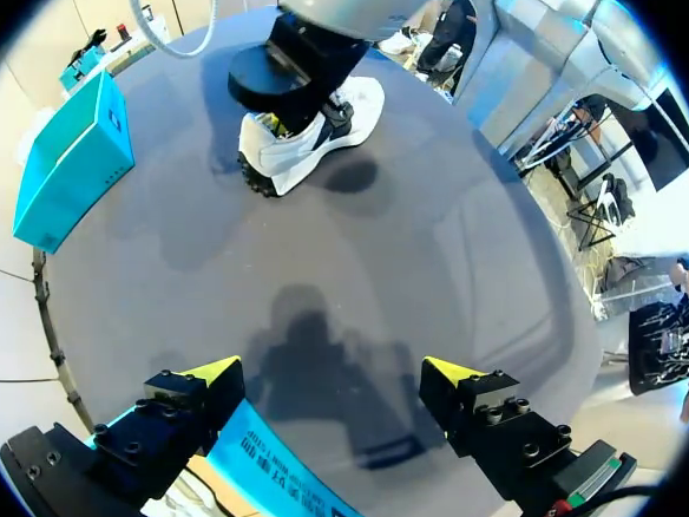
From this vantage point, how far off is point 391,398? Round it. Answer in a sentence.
The camera's distance to point 391,398 comes out to 11 inches.
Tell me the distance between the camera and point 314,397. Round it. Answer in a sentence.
In this image, the depth of point 314,397 is roughly 11 inches.
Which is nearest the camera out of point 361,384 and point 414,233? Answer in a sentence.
Depth-wise, of point 361,384 and point 414,233, the nearer is point 361,384.
